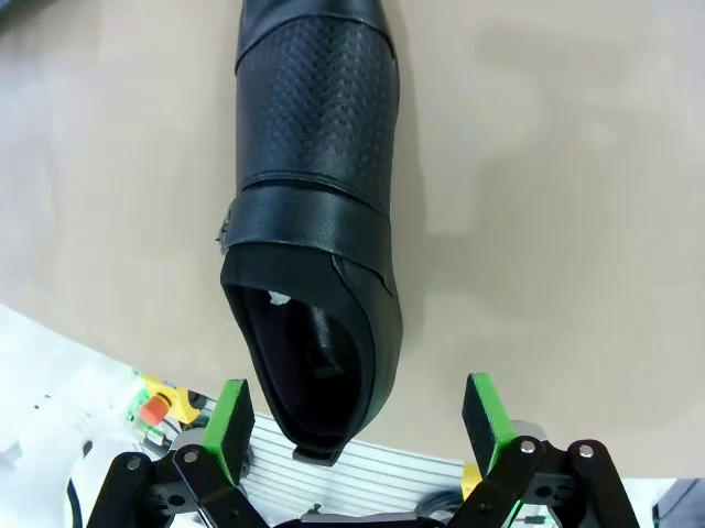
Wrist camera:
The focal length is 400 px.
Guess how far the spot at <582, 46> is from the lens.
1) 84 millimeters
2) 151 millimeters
2
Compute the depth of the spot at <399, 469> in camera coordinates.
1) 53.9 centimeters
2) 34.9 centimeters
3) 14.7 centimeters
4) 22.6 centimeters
1
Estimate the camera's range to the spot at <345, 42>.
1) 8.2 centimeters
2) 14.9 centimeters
2
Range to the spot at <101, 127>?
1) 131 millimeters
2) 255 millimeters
2
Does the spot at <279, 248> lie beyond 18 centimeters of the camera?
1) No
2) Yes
1
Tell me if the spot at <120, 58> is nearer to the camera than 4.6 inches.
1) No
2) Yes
1
